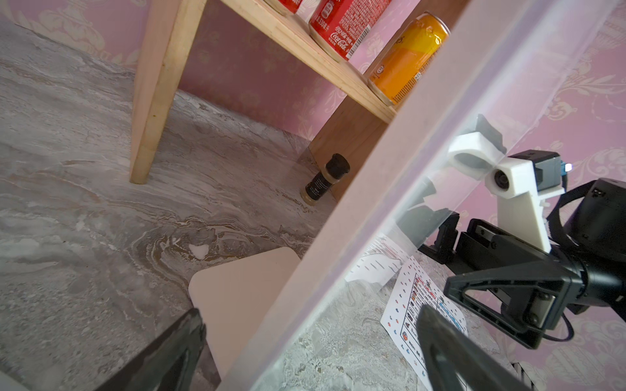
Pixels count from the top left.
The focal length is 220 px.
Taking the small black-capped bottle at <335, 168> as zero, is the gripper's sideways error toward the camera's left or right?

Left

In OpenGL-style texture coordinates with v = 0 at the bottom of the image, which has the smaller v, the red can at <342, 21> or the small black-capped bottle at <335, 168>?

The small black-capped bottle

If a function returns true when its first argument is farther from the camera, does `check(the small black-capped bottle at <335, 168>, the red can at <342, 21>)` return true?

Yes

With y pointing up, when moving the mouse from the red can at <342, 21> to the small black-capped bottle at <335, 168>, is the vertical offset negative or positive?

Negative

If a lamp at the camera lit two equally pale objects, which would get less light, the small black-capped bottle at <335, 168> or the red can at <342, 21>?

The small black-capped bottle

